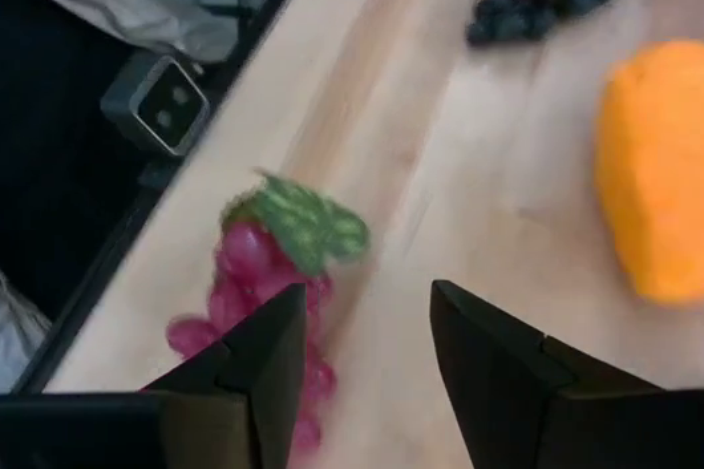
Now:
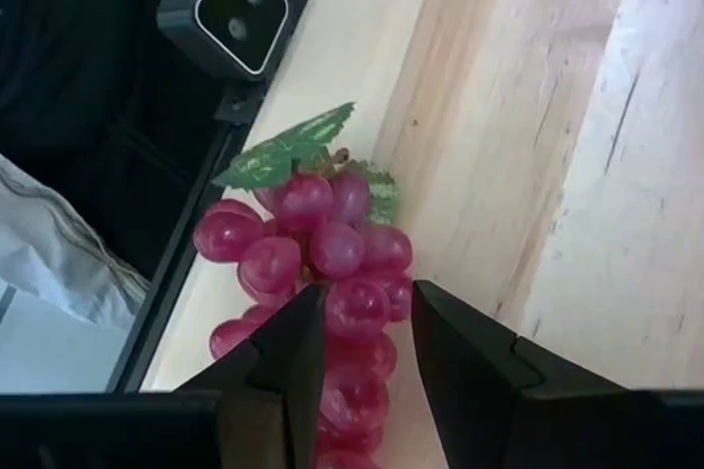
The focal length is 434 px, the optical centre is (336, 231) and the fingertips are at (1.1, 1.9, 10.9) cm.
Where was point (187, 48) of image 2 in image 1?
[122, 128]
